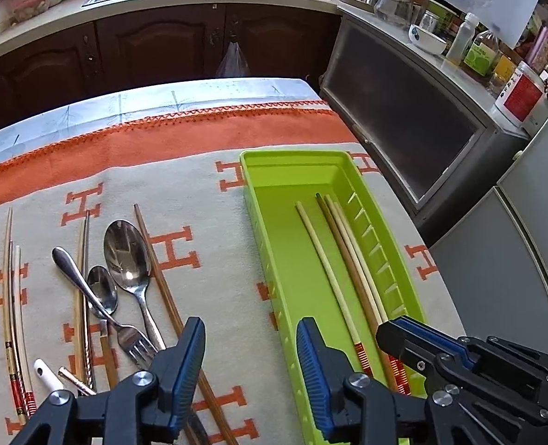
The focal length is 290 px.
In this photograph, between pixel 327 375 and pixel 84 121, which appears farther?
pixel 84 121

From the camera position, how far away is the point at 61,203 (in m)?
0.243

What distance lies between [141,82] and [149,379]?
87.2 cm

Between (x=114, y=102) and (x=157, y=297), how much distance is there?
0.330 meters

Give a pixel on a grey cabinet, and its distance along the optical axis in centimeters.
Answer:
[409, 135], 66.0 centimeters

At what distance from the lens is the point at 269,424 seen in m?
0.172

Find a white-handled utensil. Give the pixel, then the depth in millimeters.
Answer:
[46,373], 146 millimeters

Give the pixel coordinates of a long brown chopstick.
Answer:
(173,306)

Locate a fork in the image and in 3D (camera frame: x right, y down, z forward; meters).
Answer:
(128, 333), at (-0.112, 0.084, 0.187)

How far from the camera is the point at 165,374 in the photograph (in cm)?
7.6

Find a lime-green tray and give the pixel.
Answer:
(262, 228)

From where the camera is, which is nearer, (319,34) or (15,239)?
(15,239)

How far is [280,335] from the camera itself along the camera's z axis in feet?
0.697

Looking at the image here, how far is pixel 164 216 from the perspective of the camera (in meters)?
0.258

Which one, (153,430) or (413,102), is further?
(413,102)

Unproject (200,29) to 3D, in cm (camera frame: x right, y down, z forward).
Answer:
(-19.2, -56.1, 66.1)

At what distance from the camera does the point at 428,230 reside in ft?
2.284

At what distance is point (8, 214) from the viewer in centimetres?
22.0

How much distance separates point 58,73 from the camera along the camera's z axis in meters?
0.544

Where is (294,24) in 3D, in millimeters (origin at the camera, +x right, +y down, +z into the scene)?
(79, -631, 742)

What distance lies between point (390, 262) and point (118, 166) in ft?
0.972

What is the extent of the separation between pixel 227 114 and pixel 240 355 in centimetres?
30.5
